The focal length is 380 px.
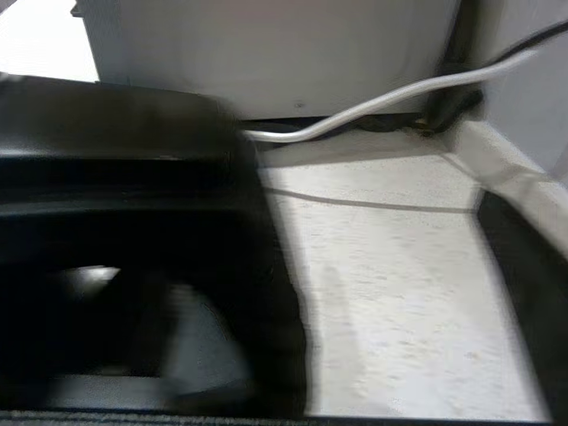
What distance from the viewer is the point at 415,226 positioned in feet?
1.09

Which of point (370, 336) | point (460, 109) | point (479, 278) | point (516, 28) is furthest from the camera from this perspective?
point (460, 109)

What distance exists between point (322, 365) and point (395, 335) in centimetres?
5.5

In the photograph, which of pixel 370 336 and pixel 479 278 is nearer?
pixel 370 336

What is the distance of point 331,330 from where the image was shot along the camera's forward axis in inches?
9.85

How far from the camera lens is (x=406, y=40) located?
37.1cm

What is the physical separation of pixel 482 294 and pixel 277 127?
250 millimetres

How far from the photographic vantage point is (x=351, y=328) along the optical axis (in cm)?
25.2

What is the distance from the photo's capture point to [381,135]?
451mm

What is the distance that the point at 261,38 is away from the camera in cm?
34.1

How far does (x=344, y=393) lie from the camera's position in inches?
8.58

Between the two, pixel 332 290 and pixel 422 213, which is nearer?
pixel 332 290

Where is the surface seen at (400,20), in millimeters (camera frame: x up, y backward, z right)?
(183, -356, 111)

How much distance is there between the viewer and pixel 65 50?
54.6cm

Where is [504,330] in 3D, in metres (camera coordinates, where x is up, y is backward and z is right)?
(-0.082, -0.255, 0.154)

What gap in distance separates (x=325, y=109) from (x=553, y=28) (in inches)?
8.33

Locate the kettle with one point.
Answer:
(80, 177)

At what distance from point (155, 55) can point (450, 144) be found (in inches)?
12.93
